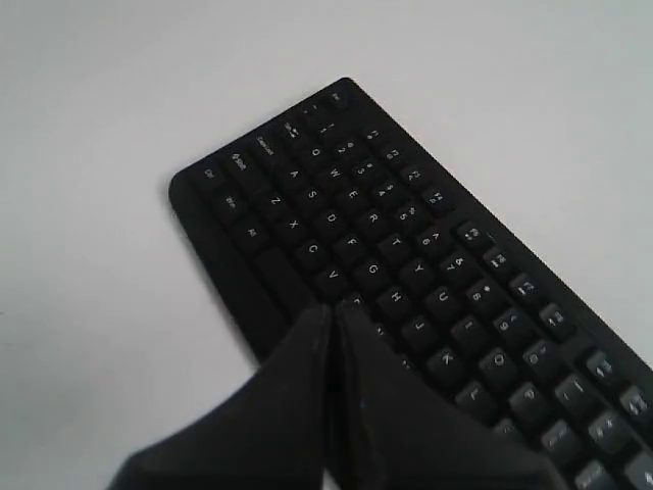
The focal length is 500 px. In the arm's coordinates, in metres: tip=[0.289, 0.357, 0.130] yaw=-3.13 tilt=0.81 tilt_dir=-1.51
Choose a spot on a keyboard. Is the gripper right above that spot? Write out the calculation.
Keyboard: pixel (324, 206)
Where the gripper would land: (336, 420)
Gap right in the image ≈ -0.007 m
Gap up in the image ≈ 0.112 m
Image right, in the arm's axes = (cos(yaw), sin(yaw)) = (cos(-3.13), sin(-3.13)) = (-1.000, -0.012)
Image up, in the arm's axes = (-sin(yaw), cos(yaw)) = (0.012, -1.000)
Move = gap right × image right + gap up × image up = -0.007 × (-1.000, -0.012) + 0.112 × (0.012, -1.000) = (0.008, -0.112) m
Target = tip + move = (0.289, 0.357) + (0.008, -0.112) = (0.297, 0.245) m
Distance to move = √(0.008² + (-0.112)²) = 0.112 m
Lined up (within 0.02 m)? 0.112 ≥ 0.02, so no
